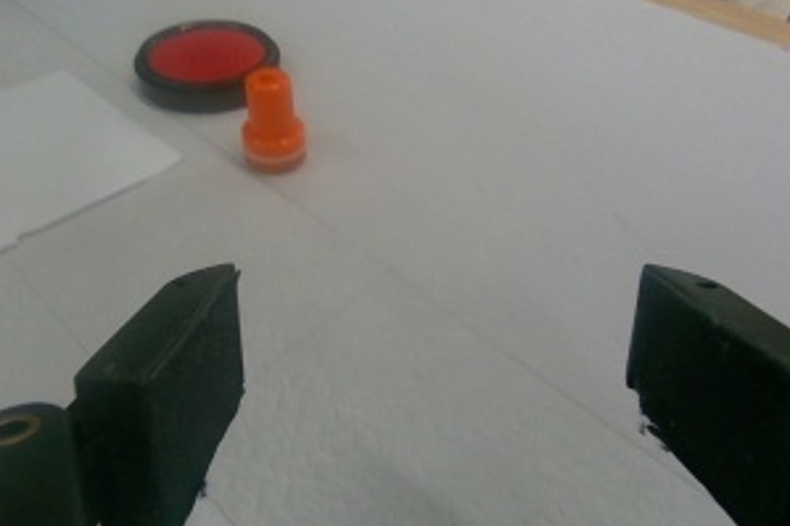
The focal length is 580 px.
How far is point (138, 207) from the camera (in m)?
0.223
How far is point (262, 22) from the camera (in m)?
0.330
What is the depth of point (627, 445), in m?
0.165
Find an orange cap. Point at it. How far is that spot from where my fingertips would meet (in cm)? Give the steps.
Where the fingertips would meet: pixel (430, 302), depth ≈ 11.2 cm
Orange cap: pixel (276, 141), depth ≈ 22.9 cm
Ahead = object depth − fingertip depth = 22.9 − 11.2 = 11.7 cm
Right of the fingertips ≈ -5.2 cm
Down from the fingertips ≈ -5.7 cm
Total distance = √(ahead² + right² + down²) = √(11.7² + (-5.2)² + (-5.7)²) = 14.0 cm
